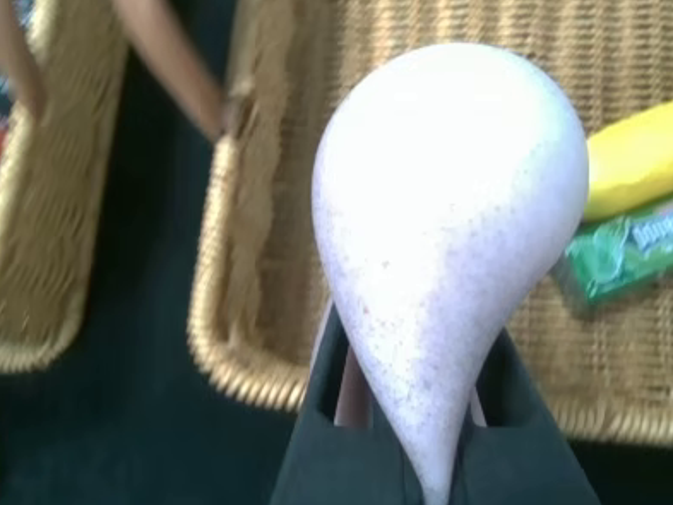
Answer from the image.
what is distance of the point at (96, 226) to the camera
A) 0.56 metres
B) 0.12 metres
C) 1.22 metres
D) 0.26 metres
D

what is distance of the green pack seen at (658, 235) to the camera
A) 0.23 metres
B) 0.92 metres
C) 0.11 metres
D) 0.46 metres
A

what is distance of the point at (7, 108) to the camera
A) 0.11 metres
B) 0.02 metres
C) 0.05 metres
D) 0.23 metres
D

what is distance of the pale pink peach-like ball seen at (442, 219) to the camera
A) 0.15 metres
B) 0.08 metres
C) 0.04 metres
B

what is distance of the point at (451, 19) to the camera
A) 0.13 metres
B) 0.27 metres
B

